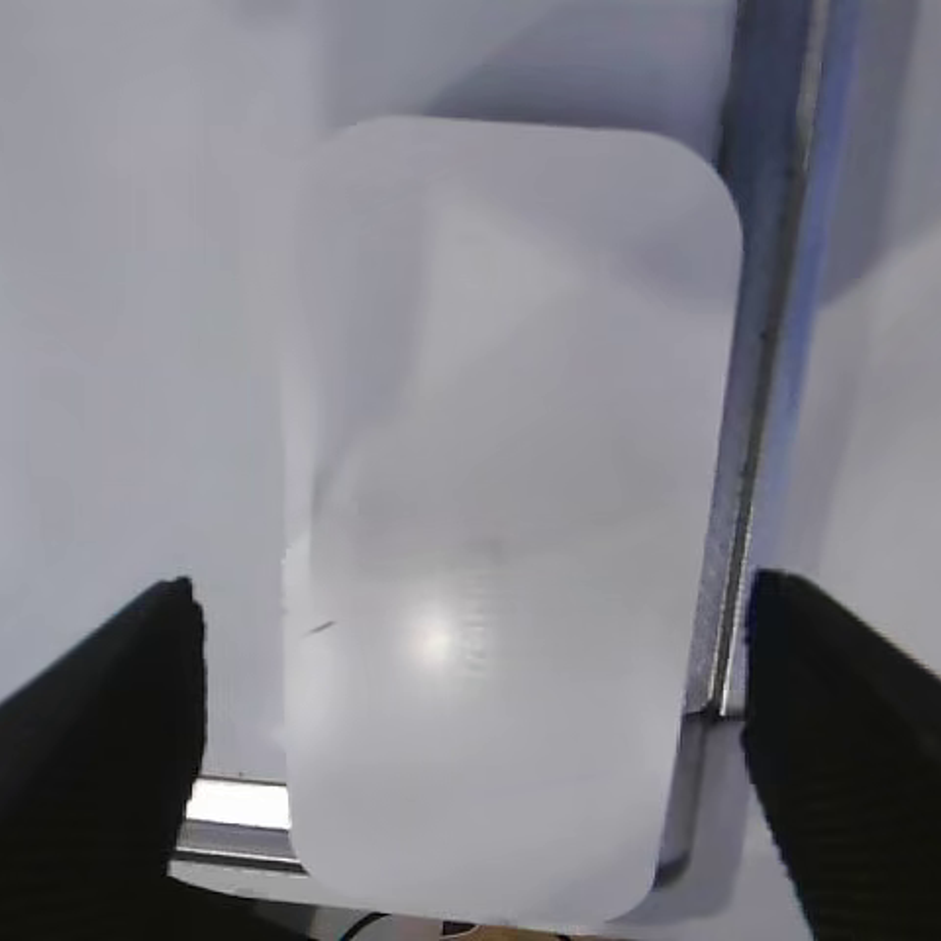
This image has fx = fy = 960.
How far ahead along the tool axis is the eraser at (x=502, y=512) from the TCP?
20 mm
